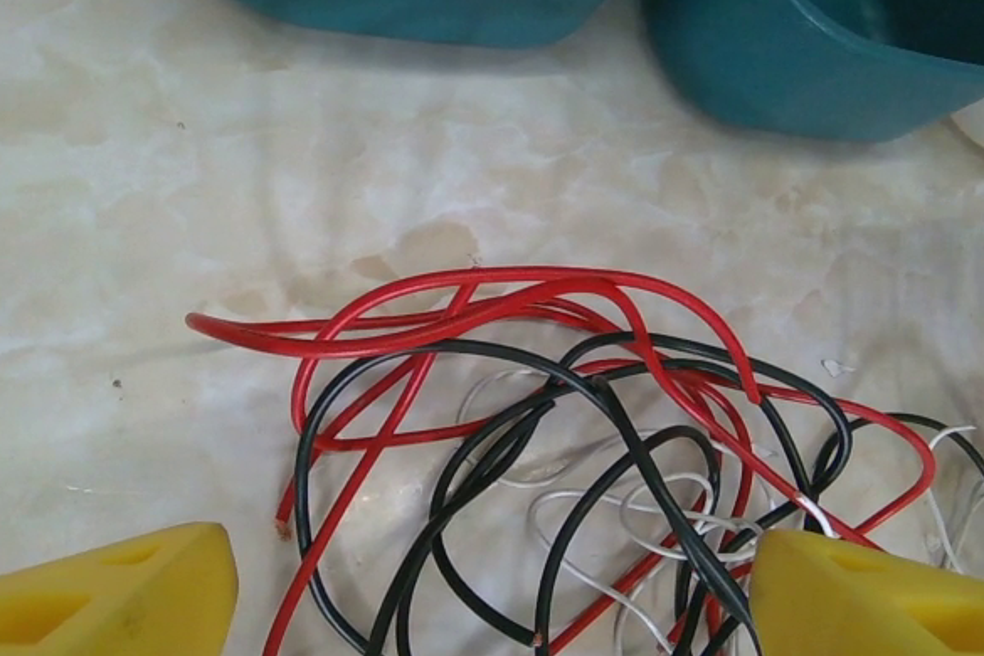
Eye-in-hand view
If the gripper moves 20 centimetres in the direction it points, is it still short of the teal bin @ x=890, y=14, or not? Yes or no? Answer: yes
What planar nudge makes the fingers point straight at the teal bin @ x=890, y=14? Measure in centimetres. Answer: right: 18.7 centimetres; up: 6.5 centimetres
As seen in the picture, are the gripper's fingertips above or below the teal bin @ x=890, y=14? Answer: below
